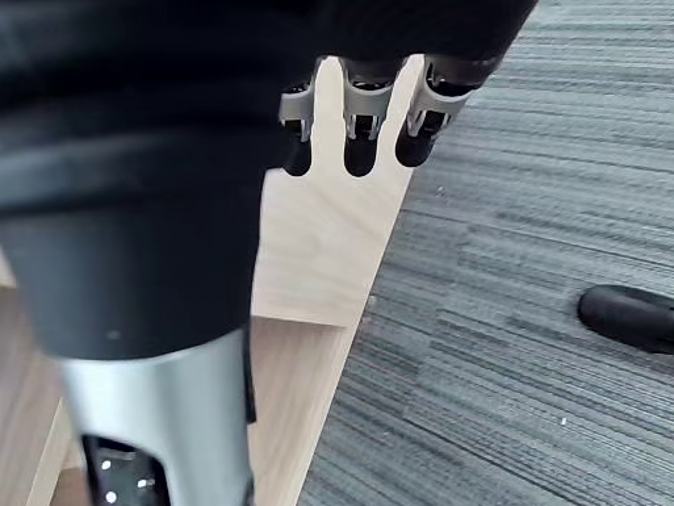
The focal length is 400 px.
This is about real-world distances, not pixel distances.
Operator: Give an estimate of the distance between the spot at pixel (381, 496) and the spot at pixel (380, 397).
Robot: ~5.6 inches
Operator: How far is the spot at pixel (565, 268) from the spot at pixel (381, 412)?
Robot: ~13.2 inches
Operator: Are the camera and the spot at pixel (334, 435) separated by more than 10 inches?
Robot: yes
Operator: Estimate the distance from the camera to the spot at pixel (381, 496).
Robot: ~23.5 inches
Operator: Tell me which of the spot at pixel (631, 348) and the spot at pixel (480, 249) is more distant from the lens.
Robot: the spot at pixel (480, 249)
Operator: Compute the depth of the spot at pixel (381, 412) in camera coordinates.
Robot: ~24.6 inches
